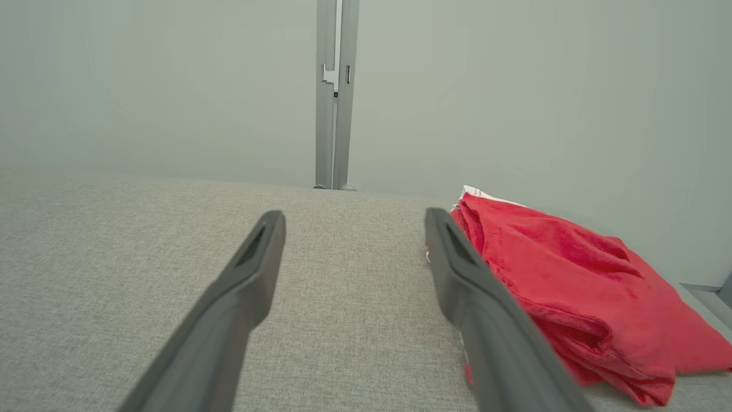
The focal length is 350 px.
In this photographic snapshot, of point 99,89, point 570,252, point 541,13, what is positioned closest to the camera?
point 570,252

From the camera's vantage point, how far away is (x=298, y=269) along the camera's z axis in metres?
0.324

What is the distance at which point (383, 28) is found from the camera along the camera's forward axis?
655 millimetres

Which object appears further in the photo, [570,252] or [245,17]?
[245,17]

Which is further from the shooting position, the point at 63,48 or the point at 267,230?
the point at 63,48

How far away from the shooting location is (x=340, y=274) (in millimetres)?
323

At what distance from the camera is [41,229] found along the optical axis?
336 millimetres

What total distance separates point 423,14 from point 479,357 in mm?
692

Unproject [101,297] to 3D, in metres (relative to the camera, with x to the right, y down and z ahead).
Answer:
(-0.213, 0.074, 0.268)

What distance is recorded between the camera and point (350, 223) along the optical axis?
406mm

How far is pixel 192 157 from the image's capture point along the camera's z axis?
2.581ft

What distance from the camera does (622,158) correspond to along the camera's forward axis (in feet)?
2.477

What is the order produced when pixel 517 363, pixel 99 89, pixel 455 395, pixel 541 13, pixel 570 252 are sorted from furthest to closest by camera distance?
pixel 99 89 → pixel 541 13 → pixel 570 252 → pixel 455 395 → pixel 517 363

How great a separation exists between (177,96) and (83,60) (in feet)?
0.705

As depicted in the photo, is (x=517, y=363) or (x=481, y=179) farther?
(x=481, y=179)

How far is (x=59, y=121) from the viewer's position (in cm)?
75.2

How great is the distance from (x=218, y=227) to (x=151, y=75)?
532 millimetres

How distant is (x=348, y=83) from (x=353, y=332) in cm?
55.9

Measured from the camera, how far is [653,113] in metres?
0.706

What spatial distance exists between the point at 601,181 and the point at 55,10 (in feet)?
3.918

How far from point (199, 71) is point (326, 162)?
326 mm

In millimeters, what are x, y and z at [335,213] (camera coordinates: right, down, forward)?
(-37, 10, 429)

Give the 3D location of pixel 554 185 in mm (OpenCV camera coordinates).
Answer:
(412, -45, 793)
